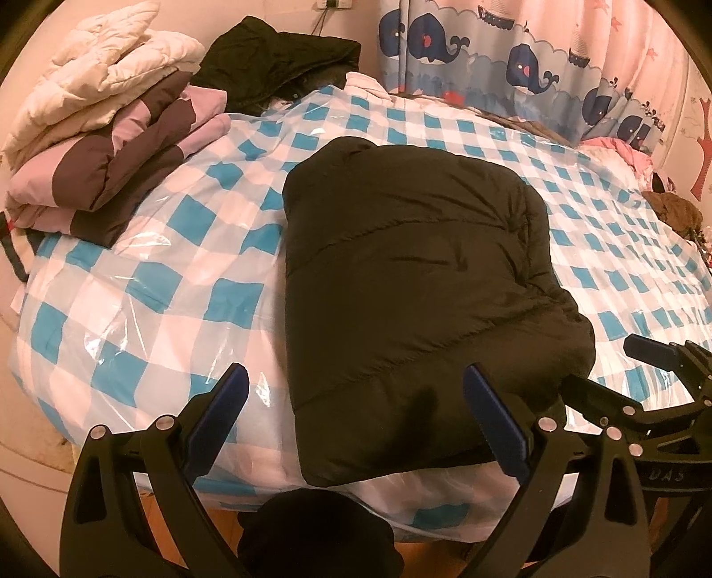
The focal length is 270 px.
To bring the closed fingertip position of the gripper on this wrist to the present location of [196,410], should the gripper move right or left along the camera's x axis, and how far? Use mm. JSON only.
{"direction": "left", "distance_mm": 51}

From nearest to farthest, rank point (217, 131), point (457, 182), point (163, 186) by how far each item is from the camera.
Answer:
point (457, 182) < point (163, 186) < point (217, 131)

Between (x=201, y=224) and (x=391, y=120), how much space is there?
0.59 metres

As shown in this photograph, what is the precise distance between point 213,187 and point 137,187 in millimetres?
117

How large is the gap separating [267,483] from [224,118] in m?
0.51

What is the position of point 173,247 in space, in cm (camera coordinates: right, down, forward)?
(-21.6, -5.0, 27.7)

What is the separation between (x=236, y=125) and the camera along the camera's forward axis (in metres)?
0.43

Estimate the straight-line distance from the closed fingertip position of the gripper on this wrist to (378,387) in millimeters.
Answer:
25

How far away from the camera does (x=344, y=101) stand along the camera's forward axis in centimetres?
60.5

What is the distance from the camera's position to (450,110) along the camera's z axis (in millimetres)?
696

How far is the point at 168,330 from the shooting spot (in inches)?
9.15

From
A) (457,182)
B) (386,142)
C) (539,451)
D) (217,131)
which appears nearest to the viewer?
(539,451)

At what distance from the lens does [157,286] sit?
0.25 m

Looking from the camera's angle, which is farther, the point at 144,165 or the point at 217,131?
the point at 217,131

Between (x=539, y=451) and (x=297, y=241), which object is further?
(x=297, y=241)

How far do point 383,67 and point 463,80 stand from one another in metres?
0.33

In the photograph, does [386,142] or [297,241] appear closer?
[297,241]

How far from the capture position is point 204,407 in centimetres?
7.5

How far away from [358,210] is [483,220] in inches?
4.22

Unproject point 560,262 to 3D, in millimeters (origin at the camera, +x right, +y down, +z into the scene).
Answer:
(371, -48, 388)

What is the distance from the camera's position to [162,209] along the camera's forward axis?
0.903 ft

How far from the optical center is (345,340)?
162mm

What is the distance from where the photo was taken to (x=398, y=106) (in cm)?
68.1

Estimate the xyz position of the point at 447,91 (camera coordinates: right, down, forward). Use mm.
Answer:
(382, -799, 846)

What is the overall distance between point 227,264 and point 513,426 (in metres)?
0.32

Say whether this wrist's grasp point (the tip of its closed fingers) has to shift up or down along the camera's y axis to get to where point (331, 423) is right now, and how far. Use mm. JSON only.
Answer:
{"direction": "down", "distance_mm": 41}

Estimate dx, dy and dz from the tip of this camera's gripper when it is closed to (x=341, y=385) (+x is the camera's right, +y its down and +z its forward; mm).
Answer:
(-7, 20, 18)
